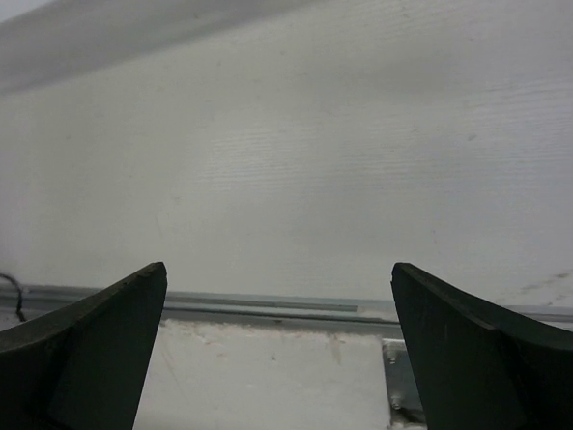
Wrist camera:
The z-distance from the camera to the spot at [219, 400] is 0.494 metres.
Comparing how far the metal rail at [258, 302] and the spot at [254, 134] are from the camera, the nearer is the spot at [254, 134].
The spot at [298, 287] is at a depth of 0.375 metres.
